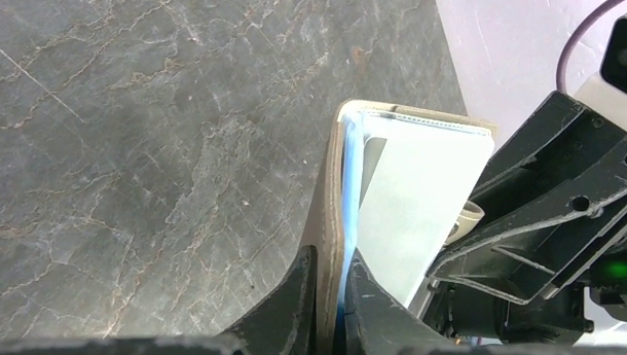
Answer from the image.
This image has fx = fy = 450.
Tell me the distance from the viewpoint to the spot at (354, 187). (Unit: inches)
5.4 inches

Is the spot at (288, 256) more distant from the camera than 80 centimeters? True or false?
False

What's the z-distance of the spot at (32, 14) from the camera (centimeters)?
21.2 centimeters

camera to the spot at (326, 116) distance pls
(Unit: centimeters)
38.3 centimeters

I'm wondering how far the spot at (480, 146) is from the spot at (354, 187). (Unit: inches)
2.2 inches

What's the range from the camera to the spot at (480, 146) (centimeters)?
16.0 centimeters

